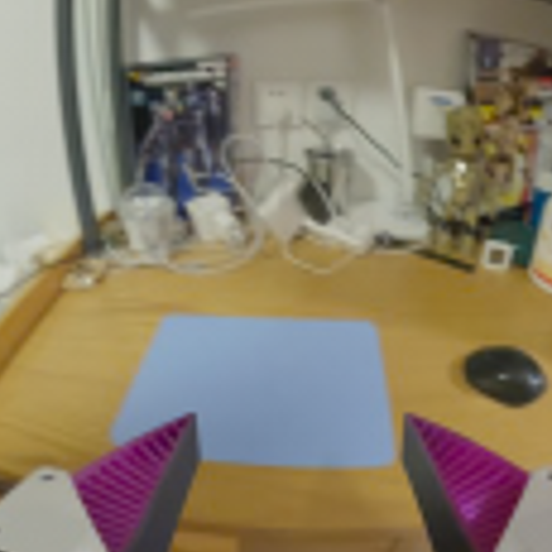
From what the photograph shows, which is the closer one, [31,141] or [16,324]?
[16,324]

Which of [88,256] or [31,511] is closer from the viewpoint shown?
[31,511]

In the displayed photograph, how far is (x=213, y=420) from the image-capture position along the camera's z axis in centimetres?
38.8

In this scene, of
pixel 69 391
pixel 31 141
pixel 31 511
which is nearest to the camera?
pixel 31 511

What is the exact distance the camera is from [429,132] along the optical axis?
2.210ft

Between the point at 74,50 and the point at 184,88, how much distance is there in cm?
20.7

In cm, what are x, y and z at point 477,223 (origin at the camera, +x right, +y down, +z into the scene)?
(36.6, -9.4, 70.0)

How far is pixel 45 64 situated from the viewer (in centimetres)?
70.2

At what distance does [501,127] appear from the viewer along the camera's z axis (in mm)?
631

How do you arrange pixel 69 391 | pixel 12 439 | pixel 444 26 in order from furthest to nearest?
pixel 444 26 → pixel 69 391 → pixel 12 439

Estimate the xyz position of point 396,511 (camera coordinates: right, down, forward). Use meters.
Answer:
(0.095, 0.192, 0.292)

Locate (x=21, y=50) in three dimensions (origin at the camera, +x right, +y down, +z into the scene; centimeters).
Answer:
(-56.0, -47.8, 68.3)

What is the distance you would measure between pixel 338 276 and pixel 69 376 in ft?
1.276

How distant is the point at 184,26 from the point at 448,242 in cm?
60.8

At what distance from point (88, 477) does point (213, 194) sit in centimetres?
66.8

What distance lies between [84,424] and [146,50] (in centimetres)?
65.7

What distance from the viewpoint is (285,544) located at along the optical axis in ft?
0.996

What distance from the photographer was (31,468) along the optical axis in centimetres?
32.7

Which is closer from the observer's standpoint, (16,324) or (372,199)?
(16,324)

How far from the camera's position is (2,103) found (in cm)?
74.8

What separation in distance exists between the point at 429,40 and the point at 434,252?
38.4 centimetres

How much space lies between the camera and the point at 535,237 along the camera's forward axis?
2.029ft

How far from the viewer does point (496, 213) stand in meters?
0.705
